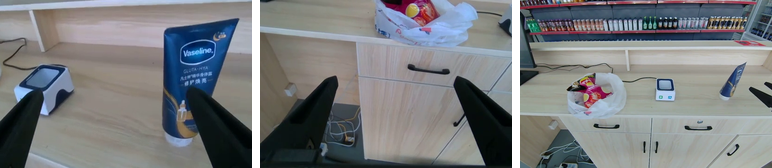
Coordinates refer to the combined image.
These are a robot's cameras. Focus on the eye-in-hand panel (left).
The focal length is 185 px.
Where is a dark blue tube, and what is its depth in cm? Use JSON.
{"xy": [193, 80], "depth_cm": 24.8}
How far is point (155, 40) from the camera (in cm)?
62.6
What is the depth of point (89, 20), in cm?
68.1
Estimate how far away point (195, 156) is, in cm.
30.6
